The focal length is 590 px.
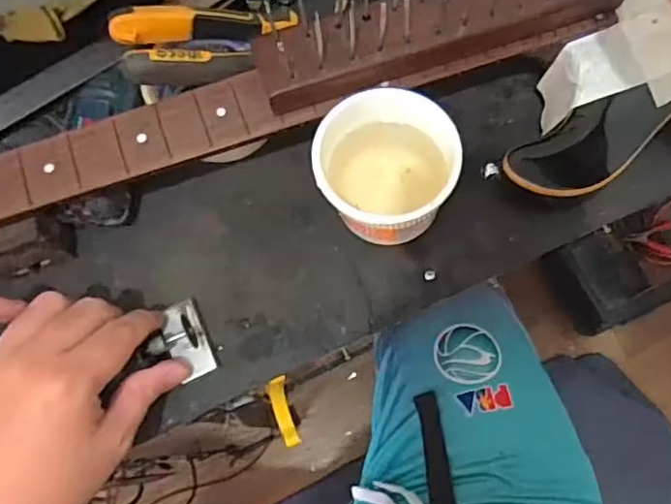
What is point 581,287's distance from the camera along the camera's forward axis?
1.046 meters

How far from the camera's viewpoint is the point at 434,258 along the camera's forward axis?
43.4cm

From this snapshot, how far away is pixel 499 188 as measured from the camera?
432 mm

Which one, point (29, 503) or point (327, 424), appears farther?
point (327, 424)

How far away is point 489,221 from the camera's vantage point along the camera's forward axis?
17.04 inches

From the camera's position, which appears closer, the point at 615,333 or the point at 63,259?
the point at 63,259

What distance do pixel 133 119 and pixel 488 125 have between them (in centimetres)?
25.8

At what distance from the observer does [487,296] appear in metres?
0.602

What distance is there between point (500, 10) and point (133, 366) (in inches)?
13.01

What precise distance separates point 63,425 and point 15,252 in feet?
0.503

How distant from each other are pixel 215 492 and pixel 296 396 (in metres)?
0.218

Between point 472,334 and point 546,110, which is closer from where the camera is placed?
point 546,110

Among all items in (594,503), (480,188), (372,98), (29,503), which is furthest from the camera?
(594,503)

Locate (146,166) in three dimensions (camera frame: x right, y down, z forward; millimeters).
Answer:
(-119, -55, 398)

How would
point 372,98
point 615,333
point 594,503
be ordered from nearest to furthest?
point 372,98, point 594,503, point 615,333

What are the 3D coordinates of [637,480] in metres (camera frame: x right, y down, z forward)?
(0.575, 0.434, 1.072)

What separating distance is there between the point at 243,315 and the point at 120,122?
0.152m

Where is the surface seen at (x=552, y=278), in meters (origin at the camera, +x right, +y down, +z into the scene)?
(0.417, 0.051, 1.101)

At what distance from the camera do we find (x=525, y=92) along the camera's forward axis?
1.568 ft

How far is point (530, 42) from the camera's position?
403 mm

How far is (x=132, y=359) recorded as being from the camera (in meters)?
0.383

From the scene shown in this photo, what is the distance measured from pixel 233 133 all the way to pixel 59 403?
190 mm

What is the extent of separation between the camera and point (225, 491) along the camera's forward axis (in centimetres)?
110.1
